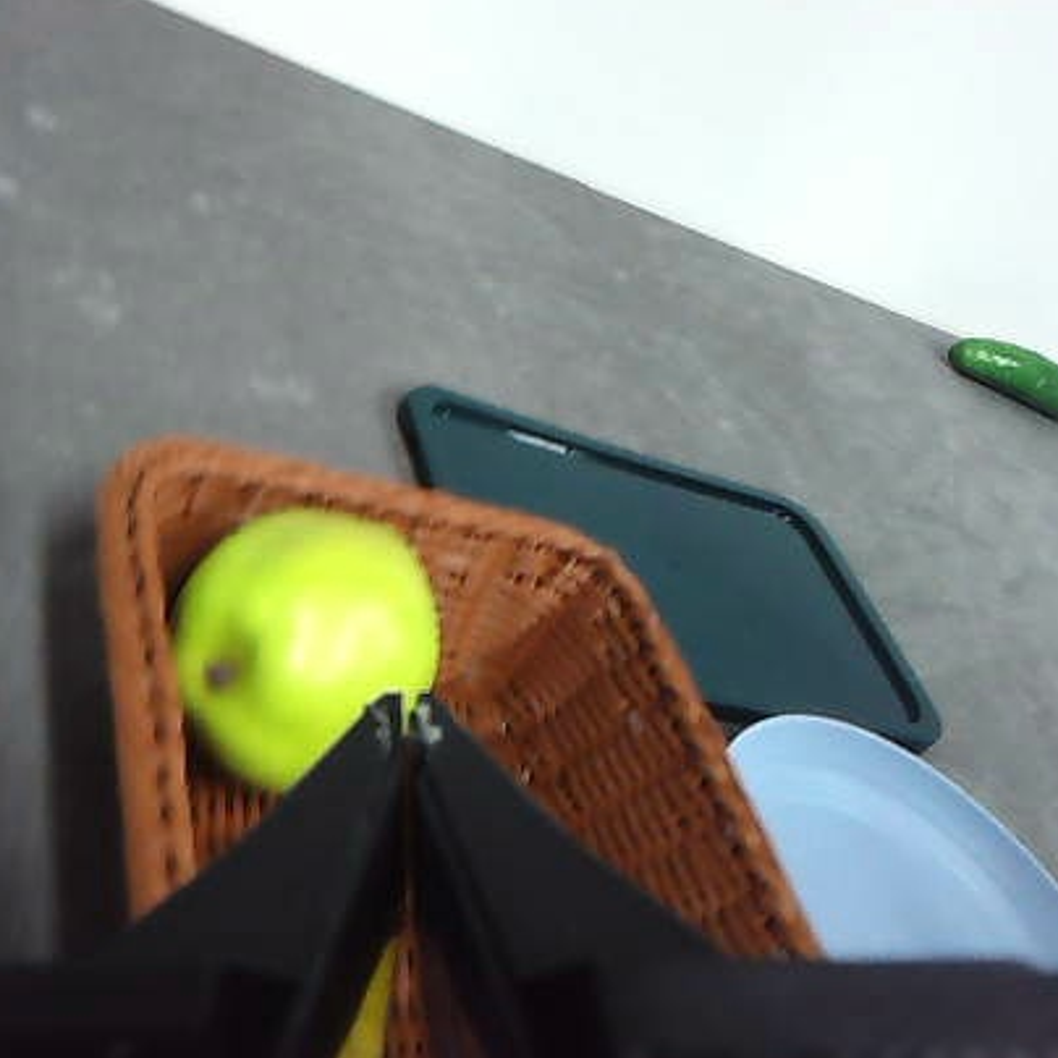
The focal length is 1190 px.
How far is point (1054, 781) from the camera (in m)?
0.60
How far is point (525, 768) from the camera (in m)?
0.40
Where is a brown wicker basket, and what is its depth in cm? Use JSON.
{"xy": [564, 674], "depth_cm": 40.9}
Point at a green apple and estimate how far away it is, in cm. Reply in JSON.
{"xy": [310, 616], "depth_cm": 29.5}
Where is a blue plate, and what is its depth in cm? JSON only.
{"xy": [902, 870], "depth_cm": 47.9}
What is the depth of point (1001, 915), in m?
0.49
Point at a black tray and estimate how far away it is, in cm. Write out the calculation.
Location: (781, 635)
Endpoints: (508, 411), (928, 745)
Span in pixels = √((928 - 508)² + (745 - 411)²) = 537 px
True span ≈ 24.9 cm
Distance from the camera = focal length × true span / span in pixels = 1190 × 24.9 / 537 = 55.2 cm
